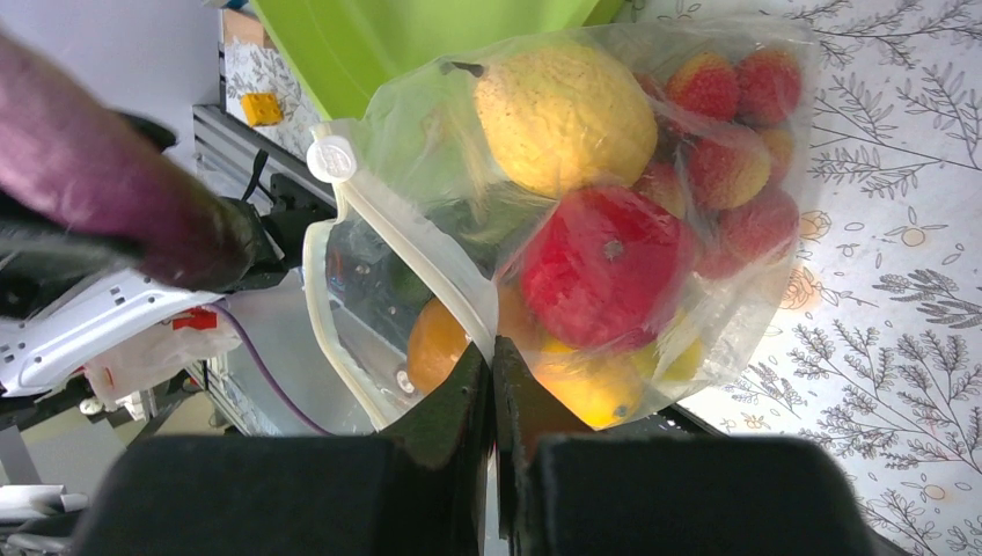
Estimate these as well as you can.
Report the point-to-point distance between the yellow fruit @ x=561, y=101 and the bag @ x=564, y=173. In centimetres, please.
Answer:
2.8 cm
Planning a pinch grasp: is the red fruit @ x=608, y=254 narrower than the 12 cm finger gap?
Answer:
yes
